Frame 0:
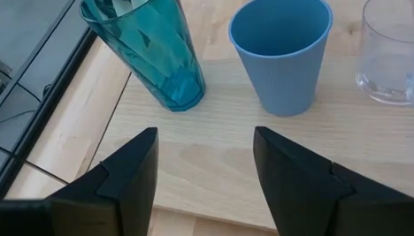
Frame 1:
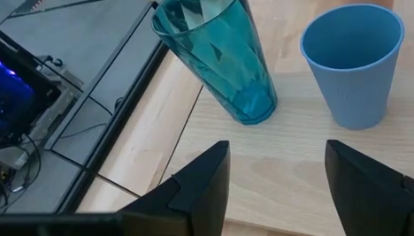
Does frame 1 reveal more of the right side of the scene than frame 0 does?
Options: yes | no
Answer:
no
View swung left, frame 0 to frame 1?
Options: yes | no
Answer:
yes
